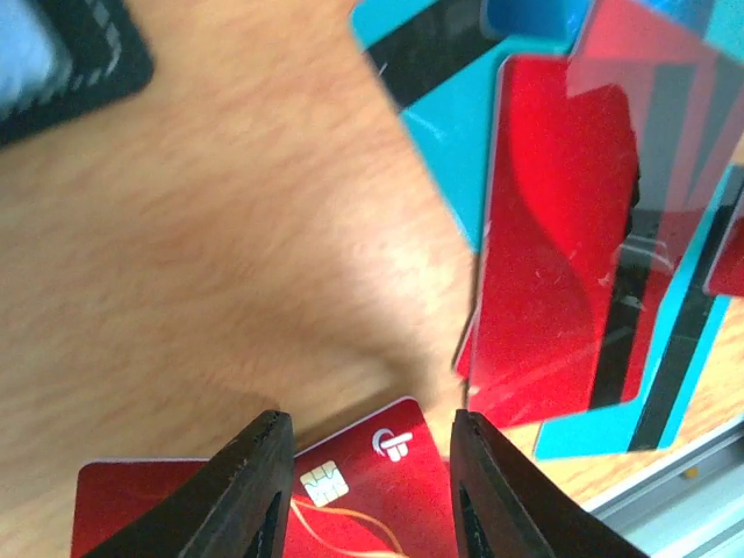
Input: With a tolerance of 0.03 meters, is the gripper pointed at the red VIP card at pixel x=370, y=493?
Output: yes
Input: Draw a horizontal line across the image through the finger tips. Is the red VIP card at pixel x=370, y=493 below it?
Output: yes
